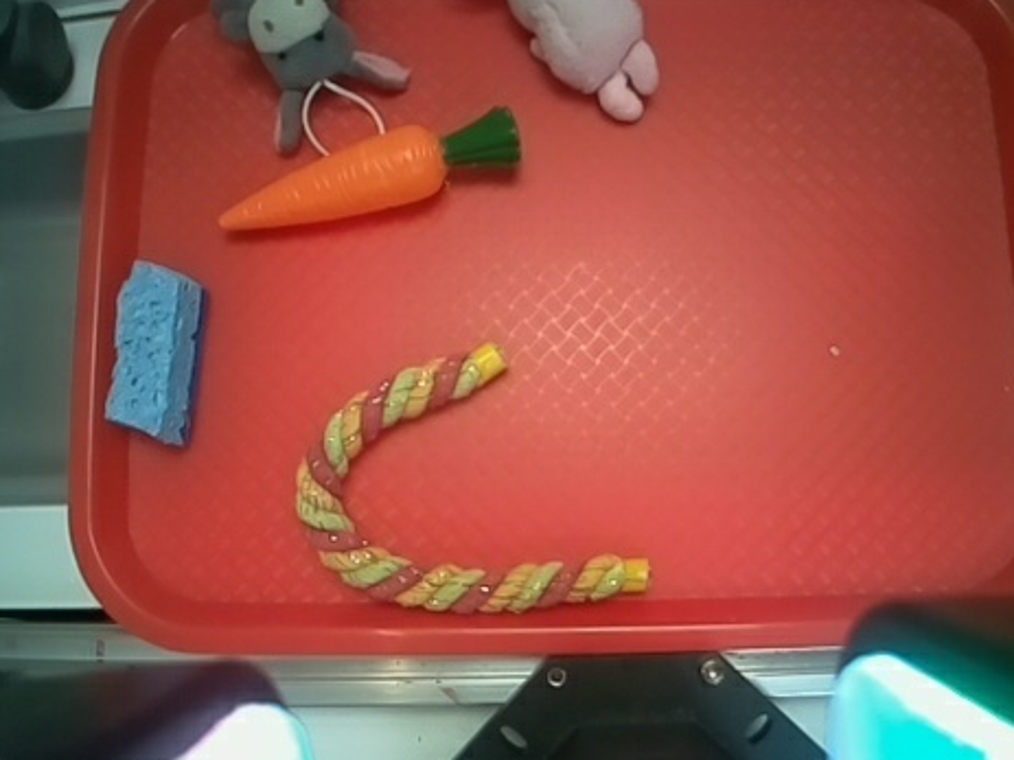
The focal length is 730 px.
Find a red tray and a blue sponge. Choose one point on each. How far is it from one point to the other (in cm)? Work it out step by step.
Red tray: pixel (791, 246), depth ~ 30.3 cm
Blue sponge: pixel (154, 351), depth ~ 28.1 cm
Offset in the image plane ~ 26.3 cm
Depth offset = 30.3 - 28.1 = 2.2 cm
Total distance = sqrt(offset in the image plane**2 + depth offset**2) = sqrt(26.3**2 + 2.2**2) = 26.4 cm
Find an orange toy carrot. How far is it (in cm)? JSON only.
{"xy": [342, 176], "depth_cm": 28.6}
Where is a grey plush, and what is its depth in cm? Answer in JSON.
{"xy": [301, 25], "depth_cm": 28.4}
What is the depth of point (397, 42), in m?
0.31
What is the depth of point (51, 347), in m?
0.30
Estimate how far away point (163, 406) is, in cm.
27.9
